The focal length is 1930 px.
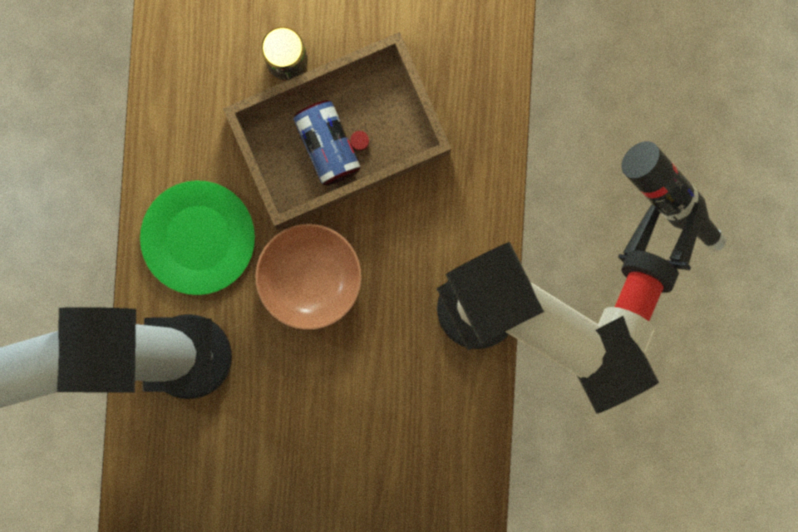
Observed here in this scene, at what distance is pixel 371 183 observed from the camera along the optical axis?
3.000 metres

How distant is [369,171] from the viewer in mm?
3073

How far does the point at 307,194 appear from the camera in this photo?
307.1cm

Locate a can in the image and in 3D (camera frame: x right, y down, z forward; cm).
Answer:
(284, 53), at (-17.5, -32.6, 296.5)

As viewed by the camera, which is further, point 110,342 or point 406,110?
point 406,110

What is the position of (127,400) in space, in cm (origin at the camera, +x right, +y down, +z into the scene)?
(-42.9, 21.2, 305.5)

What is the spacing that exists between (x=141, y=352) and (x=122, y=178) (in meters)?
0.554

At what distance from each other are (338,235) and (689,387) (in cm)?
119.0

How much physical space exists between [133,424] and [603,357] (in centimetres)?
82.3

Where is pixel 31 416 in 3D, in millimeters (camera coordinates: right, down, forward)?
(-750, 306, 3946)

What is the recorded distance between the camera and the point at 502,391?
305.4 cm

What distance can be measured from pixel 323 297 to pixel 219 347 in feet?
0.603

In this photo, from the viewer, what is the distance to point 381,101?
308.0cm

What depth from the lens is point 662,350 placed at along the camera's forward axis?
395.1 cm

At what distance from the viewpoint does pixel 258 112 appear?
3.080m

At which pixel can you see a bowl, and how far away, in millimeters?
[307, 276], 3062 millimeters

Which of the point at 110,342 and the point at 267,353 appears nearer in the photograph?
the point at 110,342

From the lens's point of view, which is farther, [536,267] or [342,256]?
[536,267]

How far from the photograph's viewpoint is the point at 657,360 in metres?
3.950
